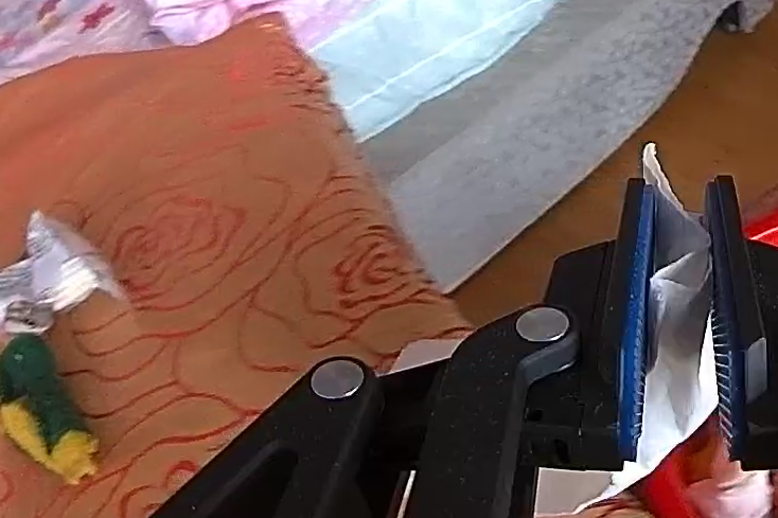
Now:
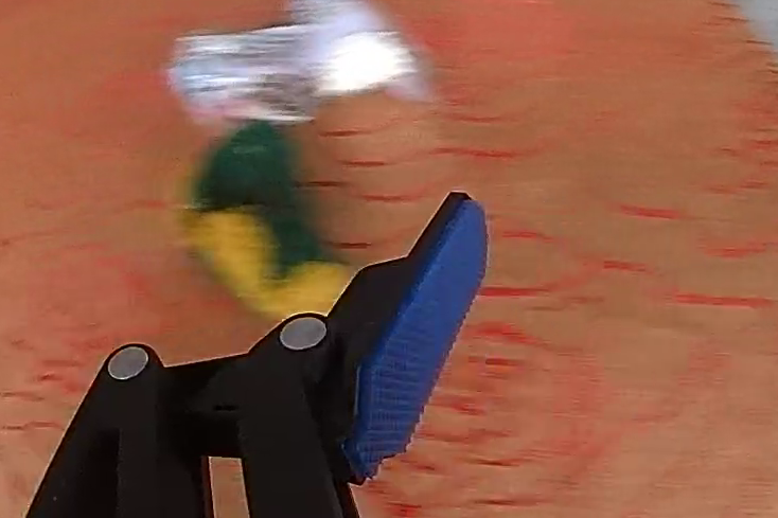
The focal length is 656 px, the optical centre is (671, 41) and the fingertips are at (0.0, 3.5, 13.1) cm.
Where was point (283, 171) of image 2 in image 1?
[50, 366]
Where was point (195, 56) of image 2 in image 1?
out of view
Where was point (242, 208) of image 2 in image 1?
[17, 401]
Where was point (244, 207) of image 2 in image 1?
[18, 400]
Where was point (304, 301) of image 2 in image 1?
[68, 461]
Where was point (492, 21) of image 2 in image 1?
[173, 223]
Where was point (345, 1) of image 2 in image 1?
[51, 238]
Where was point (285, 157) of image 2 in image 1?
[50, 356]
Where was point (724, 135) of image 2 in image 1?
[326, 298]
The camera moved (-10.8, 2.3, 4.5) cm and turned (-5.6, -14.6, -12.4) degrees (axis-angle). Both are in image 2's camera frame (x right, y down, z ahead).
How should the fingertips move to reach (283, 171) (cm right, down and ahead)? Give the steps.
In image 1: (50, 366)
Lens distortion: too large to triangulate
Estimated depth: about 16.2 cm
Right of the camera: about -11.2 cm
Down from the camera: about 3.7 cm
From the fingertips = (right, down, depth) - fingertips = (-11.2, 3.7, 16.2) - (0.0, 3.5, 13.1) = (-11.2, 0.2, 3.1) cm
Between the fingers? no
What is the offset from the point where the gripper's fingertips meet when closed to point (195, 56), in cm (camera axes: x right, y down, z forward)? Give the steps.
In image 1: out of view, so can't triangulate
Estimated depth: about 15.6 cm
Right of the camera: about -14.0 cm
Down from the camera: about 0.4 cm
From the fingertips = (right, down, depth) - fingertips = (-14.0, 0.4, 15.6) - (0.0, 3.5, 13.1) = (-14.0, -3.1, 2.5) cm
Between the fingers? no
